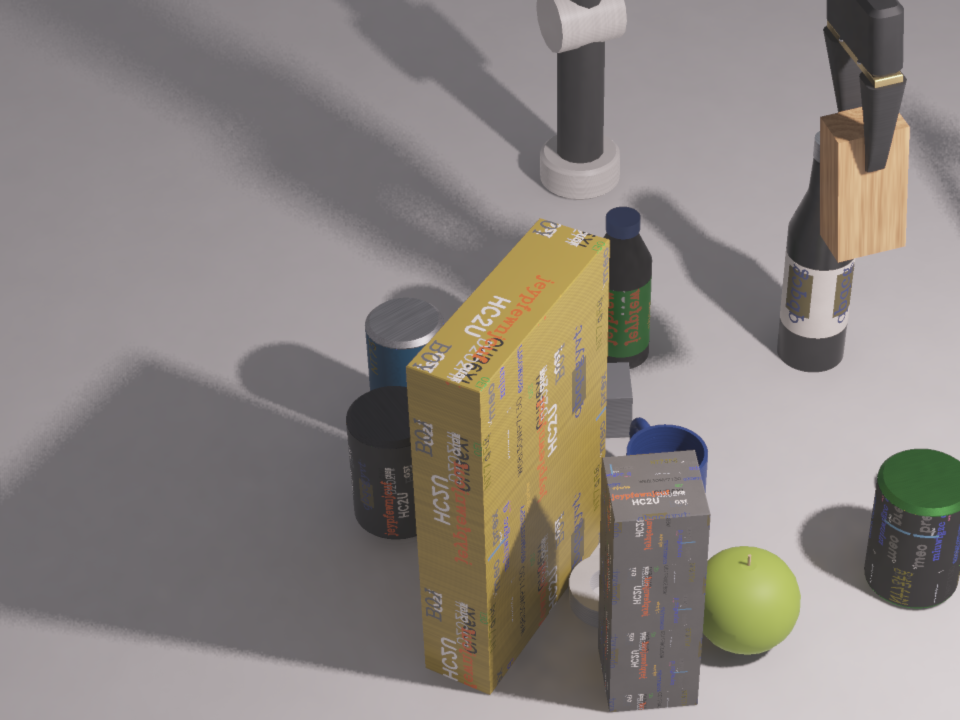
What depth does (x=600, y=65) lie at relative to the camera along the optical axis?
1.92 m

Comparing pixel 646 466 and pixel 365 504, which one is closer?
pixel 646 466

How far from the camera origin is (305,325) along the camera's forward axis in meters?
1.86

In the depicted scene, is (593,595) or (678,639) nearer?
(678,639)

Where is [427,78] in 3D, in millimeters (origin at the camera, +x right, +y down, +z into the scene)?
(-57, -306, 2177)

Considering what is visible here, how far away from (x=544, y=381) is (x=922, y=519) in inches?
12.54

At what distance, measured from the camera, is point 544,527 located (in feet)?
4.95

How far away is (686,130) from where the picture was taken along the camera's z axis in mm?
2088

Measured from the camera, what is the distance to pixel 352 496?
66.36 inches

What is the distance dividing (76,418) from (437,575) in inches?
18.13

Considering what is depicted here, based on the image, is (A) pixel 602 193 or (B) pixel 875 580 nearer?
(B) pixel 875 580

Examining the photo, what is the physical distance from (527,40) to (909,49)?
42.0 centimetres

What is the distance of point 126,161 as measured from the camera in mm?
2071

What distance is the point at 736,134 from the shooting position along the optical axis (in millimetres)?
2080

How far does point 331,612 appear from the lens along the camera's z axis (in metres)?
1.59

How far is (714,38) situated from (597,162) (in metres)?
0.32

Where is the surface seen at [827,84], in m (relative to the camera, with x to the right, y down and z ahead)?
(0.372, -0.295, 2.148)
